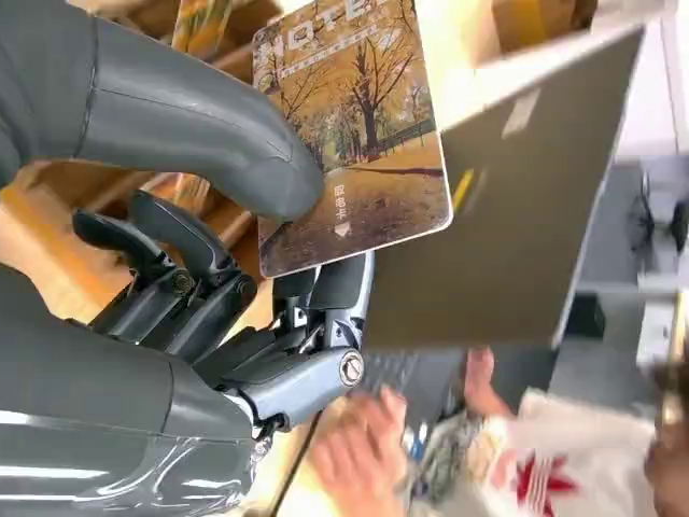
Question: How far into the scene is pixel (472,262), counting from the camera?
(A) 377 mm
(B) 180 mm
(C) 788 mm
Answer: A

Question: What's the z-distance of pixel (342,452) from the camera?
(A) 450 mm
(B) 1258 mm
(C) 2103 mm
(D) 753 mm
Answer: A

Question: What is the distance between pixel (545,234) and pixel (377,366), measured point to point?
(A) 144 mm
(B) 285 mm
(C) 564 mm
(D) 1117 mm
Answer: B

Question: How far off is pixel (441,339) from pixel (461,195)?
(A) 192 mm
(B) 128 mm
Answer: A

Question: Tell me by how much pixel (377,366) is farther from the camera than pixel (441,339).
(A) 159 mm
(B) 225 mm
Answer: B

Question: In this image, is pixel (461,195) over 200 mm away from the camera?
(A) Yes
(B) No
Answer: A

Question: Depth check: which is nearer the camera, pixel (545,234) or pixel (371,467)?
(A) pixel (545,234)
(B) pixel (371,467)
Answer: A

